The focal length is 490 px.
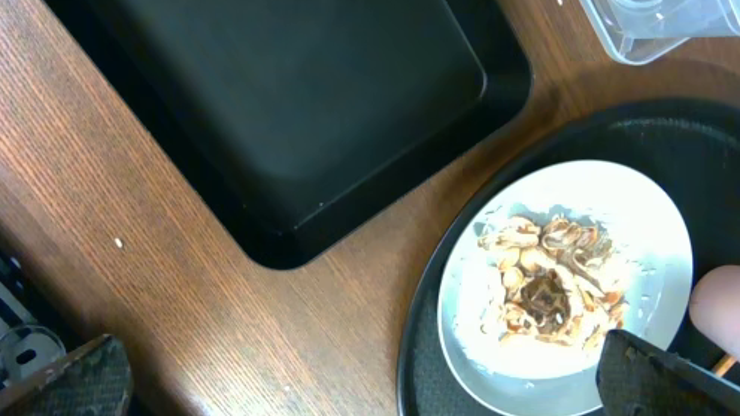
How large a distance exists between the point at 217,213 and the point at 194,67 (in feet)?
0.28

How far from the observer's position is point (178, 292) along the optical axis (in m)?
0.30

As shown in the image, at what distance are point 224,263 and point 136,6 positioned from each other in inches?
6.11

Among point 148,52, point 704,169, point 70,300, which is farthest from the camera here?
point 704,169

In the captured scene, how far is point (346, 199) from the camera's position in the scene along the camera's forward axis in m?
0.30

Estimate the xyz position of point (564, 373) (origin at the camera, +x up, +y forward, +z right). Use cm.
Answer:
(-12.2, 36.2, 14.4)

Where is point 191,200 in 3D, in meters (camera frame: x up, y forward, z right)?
(0.005, 0.290, -0.107)

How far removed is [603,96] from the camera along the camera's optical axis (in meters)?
0.32

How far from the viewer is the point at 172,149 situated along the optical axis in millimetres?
263

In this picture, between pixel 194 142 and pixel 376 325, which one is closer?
pixel 194 142

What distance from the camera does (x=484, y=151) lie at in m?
0.32

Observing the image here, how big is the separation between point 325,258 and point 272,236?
0.124 feet

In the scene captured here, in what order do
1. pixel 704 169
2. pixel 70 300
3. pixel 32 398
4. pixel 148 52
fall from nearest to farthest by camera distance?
pixel 32 398
pixel 148 52
pixel 70 300
pixel 704 169

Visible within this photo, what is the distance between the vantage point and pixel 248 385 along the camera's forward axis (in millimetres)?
325

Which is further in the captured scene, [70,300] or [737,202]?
[737,202]

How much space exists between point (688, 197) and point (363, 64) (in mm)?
256

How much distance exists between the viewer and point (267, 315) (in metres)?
0.32

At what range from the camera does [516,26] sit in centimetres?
30.1

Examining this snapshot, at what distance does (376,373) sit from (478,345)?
73 millimetres

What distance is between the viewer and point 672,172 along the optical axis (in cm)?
34.2

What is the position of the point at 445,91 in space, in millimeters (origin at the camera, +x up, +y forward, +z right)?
(73, 300, 47)

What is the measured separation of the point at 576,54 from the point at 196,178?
251 millimetres
